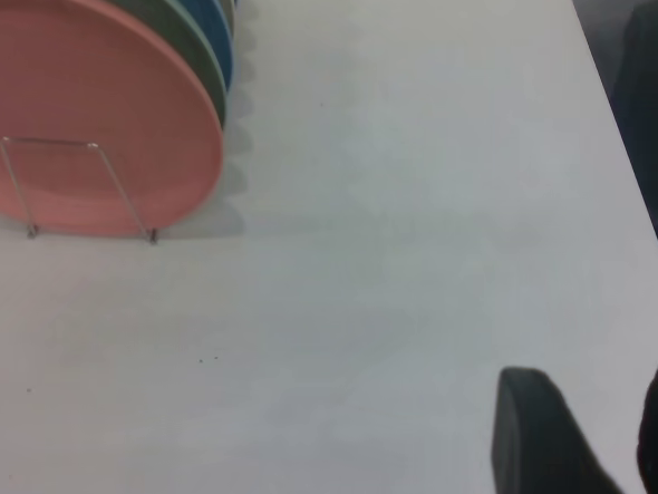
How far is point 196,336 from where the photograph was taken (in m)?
0.447

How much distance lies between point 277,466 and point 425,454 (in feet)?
0.296

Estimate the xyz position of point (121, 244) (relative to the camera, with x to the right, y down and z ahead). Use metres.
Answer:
(-0.147, -0.002, 0.480)

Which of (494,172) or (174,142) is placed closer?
(174,142)

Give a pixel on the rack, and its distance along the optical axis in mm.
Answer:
(79, 187), 474 mm

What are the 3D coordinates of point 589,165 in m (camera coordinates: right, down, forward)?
(0.205, -0.064, 0.540)

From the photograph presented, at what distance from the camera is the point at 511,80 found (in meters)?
0.584

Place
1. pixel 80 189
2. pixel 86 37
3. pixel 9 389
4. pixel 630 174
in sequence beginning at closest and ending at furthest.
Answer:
pixel 86 37
pixel 9 389
pixel 80 189
pixel 630 174

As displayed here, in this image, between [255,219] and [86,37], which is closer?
[86,37]

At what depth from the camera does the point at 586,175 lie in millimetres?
535

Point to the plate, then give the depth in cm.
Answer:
[90,104], 41.2 cm

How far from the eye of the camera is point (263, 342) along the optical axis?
1.466ft

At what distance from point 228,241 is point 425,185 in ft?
0.515

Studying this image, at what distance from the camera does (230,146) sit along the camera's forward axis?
531mm

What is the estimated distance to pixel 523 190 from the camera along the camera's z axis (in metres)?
0.524

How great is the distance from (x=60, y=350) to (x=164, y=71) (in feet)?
0.631

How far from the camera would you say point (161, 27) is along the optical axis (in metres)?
0.364

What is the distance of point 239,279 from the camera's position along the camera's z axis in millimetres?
470

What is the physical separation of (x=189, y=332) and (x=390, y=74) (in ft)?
0.934
